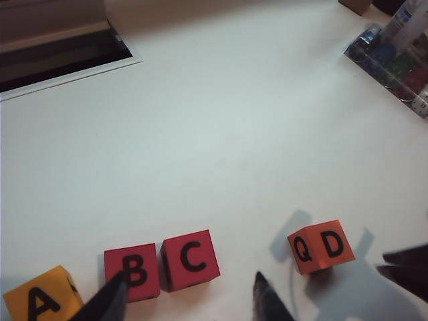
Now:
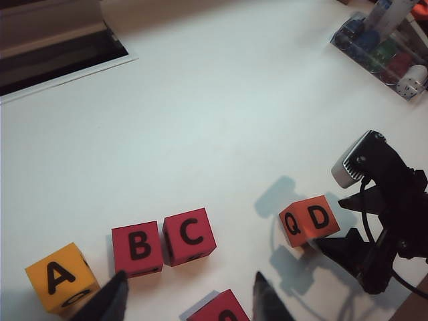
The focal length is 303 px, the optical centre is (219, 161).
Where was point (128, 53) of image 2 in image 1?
[132, 55]
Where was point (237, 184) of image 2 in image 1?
[243, 202]
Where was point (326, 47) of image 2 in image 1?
[339, 59]
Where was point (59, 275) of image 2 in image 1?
[42, 303]
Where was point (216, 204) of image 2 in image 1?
[220, 223]
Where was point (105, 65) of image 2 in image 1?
[107, 67]
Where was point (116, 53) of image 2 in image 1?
[118, 55]
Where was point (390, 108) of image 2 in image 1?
[405, 126]
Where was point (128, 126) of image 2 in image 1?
[128, 133]
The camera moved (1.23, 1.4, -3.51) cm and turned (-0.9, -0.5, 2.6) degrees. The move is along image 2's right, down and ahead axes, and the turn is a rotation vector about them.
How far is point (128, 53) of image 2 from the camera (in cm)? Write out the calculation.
Same point in image 1: (132, 55)
Lens distortion: small
With the camera's turn undone = (132, 55) rotated by (0.9, 0.5, -2.6) degrees = (130, 54)
Shift in x = 130 - 128 = 2 px, too small to triangulate
Depth by eye: about 52.8 cm
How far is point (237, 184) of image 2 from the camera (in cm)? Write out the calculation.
Same point in image 1: (243, 202)
Lens distortion: small
With the camera's turn undone = (243, 202) rotated by (0.9, 0.5, -2.6) degrees = (247, 196)
Shift in y = 196 - 184 = 12 px
Pixels from centre = 196 - 161 = 35 px
Depth = (focal length * move down - pixels from centre * move ahead) / shift = (303 * 1.4 - 35 * (-3.51)) / 12 = (424.2 - (-122.85)) / 12 = 547.05 / 12 = 45.6 cm
